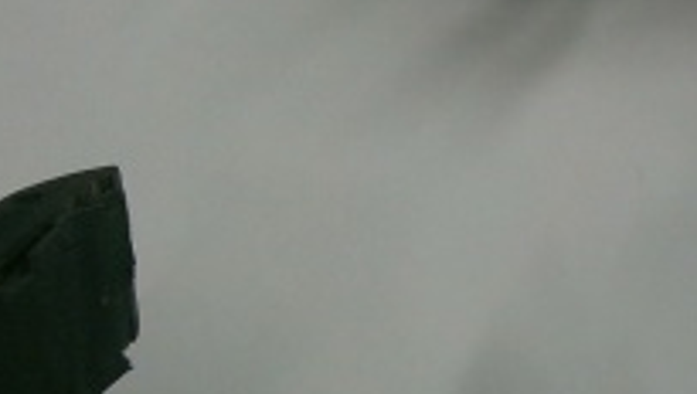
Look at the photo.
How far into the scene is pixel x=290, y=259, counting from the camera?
8.3 inches.
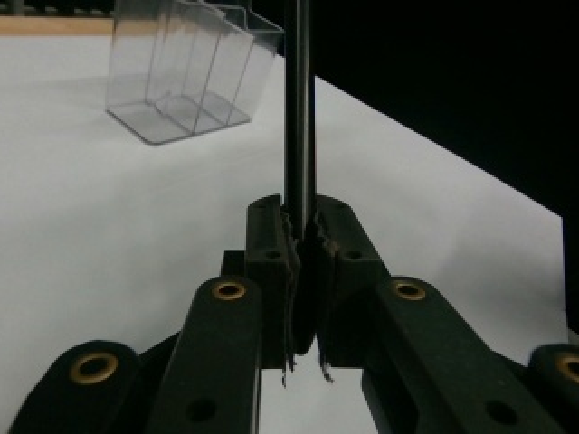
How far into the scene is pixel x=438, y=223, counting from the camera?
13.9 inches.
